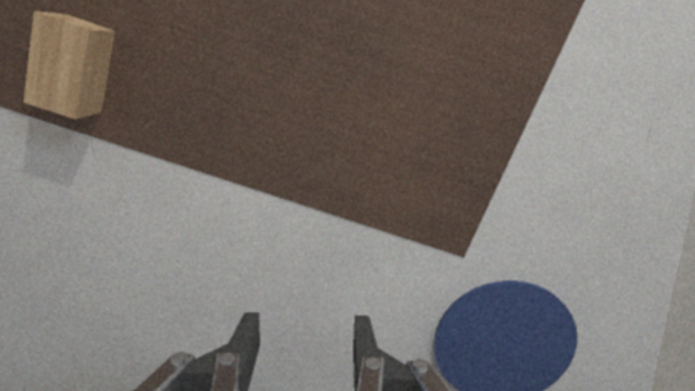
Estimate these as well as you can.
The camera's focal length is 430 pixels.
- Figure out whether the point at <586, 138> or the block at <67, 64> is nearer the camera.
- The block at <67, 64>.
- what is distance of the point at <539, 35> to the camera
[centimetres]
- 25.6 centimetres.
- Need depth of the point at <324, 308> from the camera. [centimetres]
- 32.3 centimetres.
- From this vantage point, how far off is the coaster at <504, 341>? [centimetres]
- 32.5 centimetres.
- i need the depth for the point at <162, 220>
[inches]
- 11.9 inches.
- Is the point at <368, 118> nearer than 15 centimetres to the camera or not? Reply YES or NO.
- NO.
